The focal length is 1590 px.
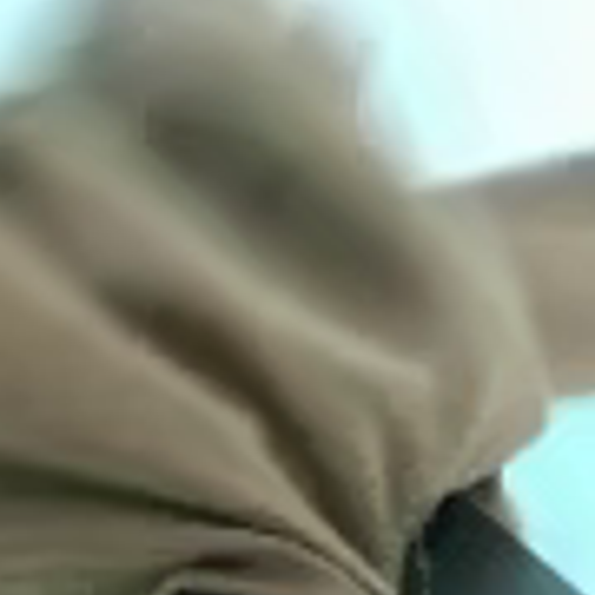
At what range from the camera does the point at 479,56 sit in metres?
0.59

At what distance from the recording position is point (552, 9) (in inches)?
24.15

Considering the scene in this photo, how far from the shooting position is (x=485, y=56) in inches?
23.27

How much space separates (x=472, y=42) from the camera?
0.59m

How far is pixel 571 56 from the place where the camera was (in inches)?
24.41
